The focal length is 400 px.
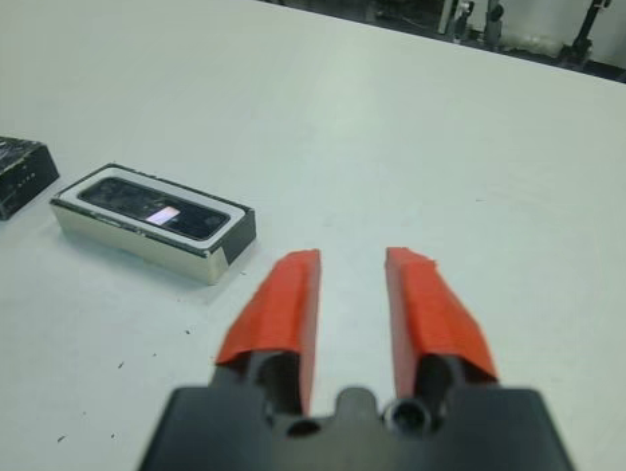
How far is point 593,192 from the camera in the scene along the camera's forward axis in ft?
1.030

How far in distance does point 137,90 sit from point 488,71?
1.330ft

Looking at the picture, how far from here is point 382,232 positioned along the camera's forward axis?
0.264 m

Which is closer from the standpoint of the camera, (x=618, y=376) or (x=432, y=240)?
(x=618, y=376)

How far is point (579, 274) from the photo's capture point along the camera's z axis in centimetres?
23.7

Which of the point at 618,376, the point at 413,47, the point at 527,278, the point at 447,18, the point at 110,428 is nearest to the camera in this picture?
the point at 110,428

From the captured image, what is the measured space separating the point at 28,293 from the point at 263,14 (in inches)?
22.04

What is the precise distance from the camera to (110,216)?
232 mm

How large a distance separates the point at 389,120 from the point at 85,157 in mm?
258

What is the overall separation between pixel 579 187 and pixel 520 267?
0.435 feet

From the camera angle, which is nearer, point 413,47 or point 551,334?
point 551,334

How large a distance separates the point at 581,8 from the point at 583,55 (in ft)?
1.183

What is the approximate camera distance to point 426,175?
323mm

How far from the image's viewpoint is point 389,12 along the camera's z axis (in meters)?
3.390

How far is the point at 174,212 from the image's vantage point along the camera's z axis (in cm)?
23.7

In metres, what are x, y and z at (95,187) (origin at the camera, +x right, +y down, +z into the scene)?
(-0.126, -0.027, 0.253)

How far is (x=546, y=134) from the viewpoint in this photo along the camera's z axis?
39.0cm

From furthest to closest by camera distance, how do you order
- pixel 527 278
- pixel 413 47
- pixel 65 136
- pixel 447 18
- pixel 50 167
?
pixel 447 18 → pixel 413 47 → pixel 65 136 → pixel 50 167 → pixel 527 278

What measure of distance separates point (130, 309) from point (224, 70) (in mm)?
338

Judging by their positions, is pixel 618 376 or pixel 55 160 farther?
pixel 55 160

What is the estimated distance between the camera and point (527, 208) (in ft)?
0.960

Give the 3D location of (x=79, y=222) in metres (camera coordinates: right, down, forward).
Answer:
(-0.129, -0.006, 0.239)

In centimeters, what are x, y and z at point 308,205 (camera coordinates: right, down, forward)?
(-0.2, -2.0, 28.4)
